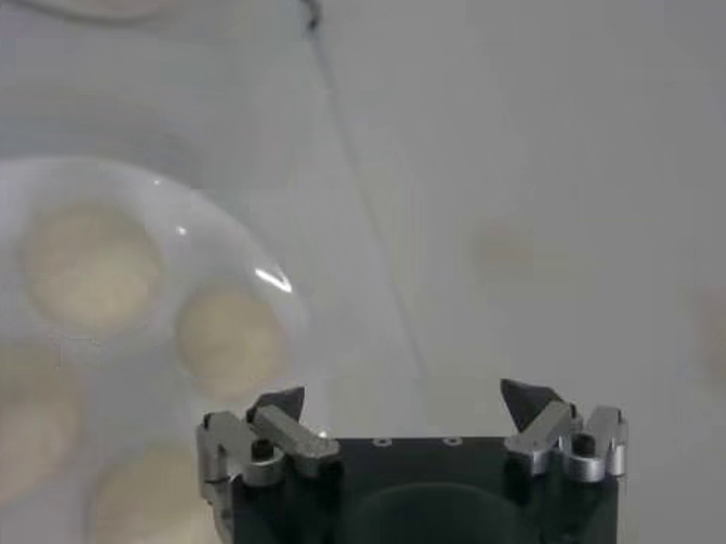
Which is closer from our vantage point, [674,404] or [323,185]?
[674,404]

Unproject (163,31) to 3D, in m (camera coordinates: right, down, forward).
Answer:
(-0.181, -0.218, 0.454)

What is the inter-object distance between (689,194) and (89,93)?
19.63 inches

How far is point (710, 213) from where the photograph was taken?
0.408m

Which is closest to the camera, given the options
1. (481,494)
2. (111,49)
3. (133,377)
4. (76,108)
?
(481,494)

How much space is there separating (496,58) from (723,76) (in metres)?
0.208

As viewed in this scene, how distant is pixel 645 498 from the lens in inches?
18.02

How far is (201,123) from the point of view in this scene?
1.485ft

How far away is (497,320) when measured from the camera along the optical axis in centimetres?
53.4

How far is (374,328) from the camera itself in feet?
1.794

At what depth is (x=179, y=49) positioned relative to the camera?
46.2 cm

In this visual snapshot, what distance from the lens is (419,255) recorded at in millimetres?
586

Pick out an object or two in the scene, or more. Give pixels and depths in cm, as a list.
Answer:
- plate (247, 280): 41.1 cm

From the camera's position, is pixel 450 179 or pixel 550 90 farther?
pixel 450 179

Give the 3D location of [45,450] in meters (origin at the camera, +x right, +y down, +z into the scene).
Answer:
(-0.176, 0.099, 0.278)

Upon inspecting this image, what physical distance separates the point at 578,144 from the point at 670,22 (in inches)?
4.81

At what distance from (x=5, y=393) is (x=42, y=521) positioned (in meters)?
0.071

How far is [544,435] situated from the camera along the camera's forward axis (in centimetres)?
15.5
